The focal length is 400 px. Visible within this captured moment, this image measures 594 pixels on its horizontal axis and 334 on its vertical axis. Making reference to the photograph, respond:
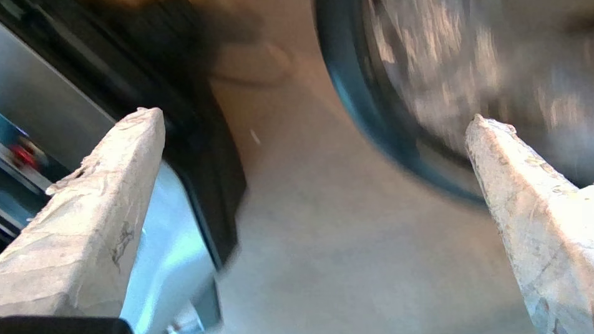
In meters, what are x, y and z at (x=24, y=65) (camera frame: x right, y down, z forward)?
(-0.210, -0.078, 0.300)

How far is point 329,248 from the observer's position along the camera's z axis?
69.7 cm

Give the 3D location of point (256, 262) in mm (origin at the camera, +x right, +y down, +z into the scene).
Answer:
(-76, 178, 762)

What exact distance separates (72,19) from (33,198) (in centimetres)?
23.3

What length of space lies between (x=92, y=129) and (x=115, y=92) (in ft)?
0.120

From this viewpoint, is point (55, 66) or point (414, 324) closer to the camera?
point (55, 66)

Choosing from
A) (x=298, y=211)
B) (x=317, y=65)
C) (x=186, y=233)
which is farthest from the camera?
(x=298, y=211)

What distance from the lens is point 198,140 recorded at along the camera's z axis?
1.190 ft

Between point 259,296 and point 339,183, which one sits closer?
point 339,183

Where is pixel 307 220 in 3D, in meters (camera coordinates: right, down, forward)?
(0.018, 0.088, 0.676)

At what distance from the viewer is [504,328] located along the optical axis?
74.0cm

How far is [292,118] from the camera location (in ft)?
1.895

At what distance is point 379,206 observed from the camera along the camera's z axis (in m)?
0.629

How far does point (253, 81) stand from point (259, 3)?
0.107 meters

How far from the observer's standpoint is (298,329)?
83.2cm

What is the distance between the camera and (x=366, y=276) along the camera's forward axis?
0.720 meters

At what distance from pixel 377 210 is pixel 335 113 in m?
0.174

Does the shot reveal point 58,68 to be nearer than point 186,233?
Yes

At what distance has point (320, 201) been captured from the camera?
648 mm

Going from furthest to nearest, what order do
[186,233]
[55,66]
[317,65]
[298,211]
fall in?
[298,211], [317,65], [186,233], [55,66]

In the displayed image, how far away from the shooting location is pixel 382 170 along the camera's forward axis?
0.595m

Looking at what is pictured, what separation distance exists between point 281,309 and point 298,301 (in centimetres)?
4.8

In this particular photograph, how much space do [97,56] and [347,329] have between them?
2.230ft
